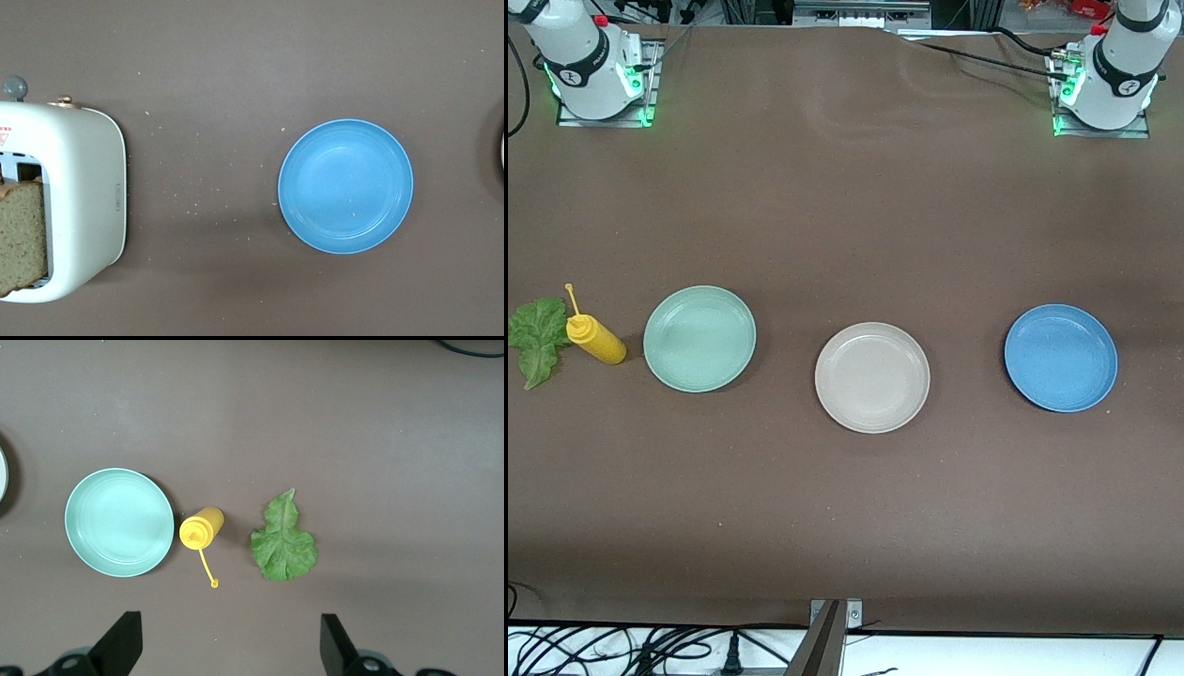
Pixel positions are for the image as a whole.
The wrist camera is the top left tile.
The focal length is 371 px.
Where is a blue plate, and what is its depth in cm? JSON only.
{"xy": [345, 186], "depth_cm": 55.7}
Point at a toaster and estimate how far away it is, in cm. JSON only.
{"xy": [86, 198], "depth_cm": 42.3}
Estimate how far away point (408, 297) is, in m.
0.607
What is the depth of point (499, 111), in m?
0.545
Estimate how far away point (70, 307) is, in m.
0.592
